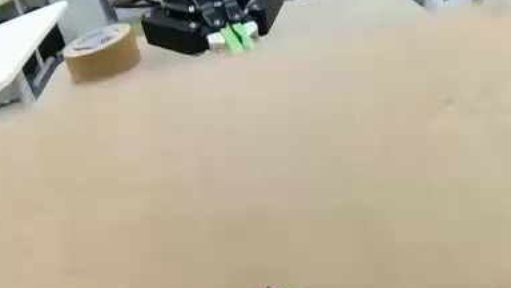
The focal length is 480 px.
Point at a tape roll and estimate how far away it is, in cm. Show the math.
Pixel: (103, 54)
Edge pixels: (68, 66), (136, 41)
Span in the image = √((136 − 68)² + (66 − 41)²) = 72 px
Physical span ≈ 10.6 cm
Depth = focal length × physical span / span in the image = 480 × 10.6 / 72 = 70.7 cm
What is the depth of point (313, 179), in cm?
17.3
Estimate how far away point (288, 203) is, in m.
0.17
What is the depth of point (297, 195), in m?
0.17
